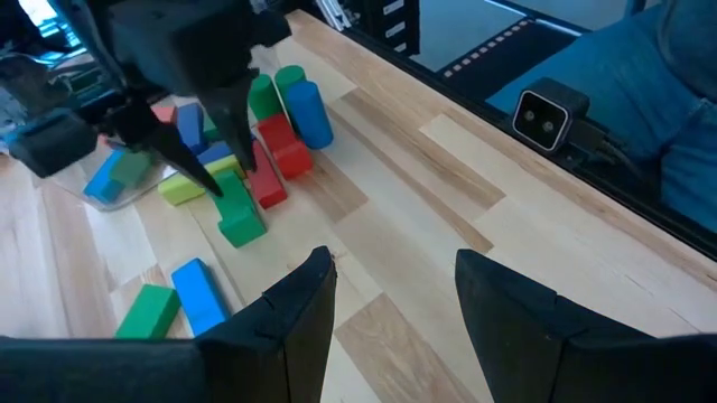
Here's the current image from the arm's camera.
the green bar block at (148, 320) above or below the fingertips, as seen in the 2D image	Below
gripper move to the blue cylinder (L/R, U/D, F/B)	Left: 6 centimeters; up: 2 centimeters; forward: 24 centimeters
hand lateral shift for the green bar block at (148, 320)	Left: 17 centimeters
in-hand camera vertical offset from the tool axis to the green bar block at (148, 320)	Down: 11 centimeters
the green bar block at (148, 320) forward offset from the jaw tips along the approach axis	12 centimeters
